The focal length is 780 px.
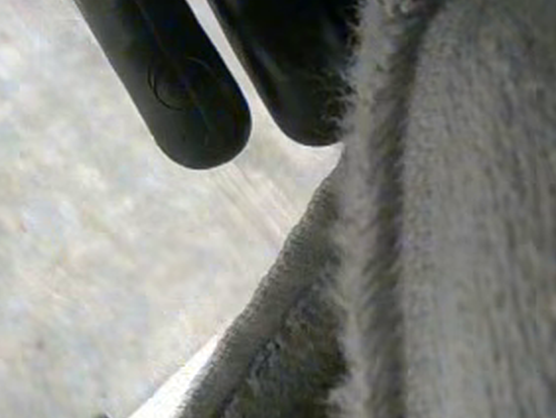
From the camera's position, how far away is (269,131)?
0.729m

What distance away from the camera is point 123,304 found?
0.698m

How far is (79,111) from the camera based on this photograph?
67.9 centimetres

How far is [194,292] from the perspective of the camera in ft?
2.352

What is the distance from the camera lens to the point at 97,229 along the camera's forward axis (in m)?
0.689

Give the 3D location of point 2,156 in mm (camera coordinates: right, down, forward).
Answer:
(-217, -44, 664)

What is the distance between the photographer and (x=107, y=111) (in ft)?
2.249

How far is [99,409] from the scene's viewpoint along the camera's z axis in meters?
0.696

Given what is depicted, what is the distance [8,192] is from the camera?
666mm

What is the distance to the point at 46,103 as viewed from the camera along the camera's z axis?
0.671 meters
